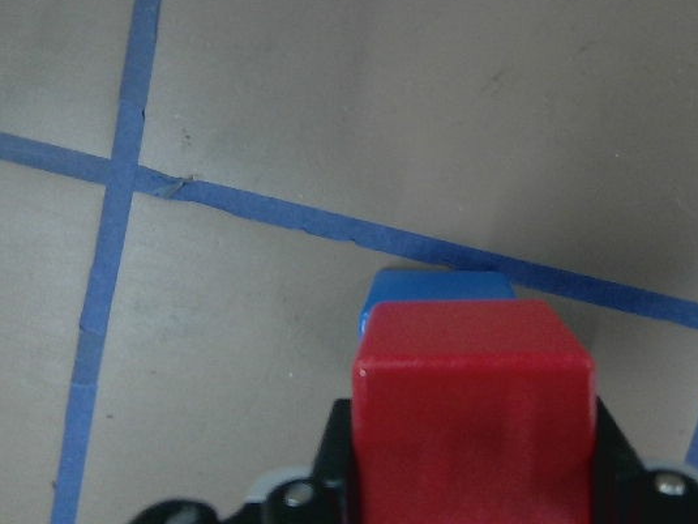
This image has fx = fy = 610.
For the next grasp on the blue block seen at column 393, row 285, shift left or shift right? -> My answer: left.
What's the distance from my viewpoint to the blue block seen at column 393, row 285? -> It's 20.9 cm away.
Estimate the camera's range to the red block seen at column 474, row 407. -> Around 12.6 cm.
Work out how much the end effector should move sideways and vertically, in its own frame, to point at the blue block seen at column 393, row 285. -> It's 2.1 cm to the left and 2.6 cm up.
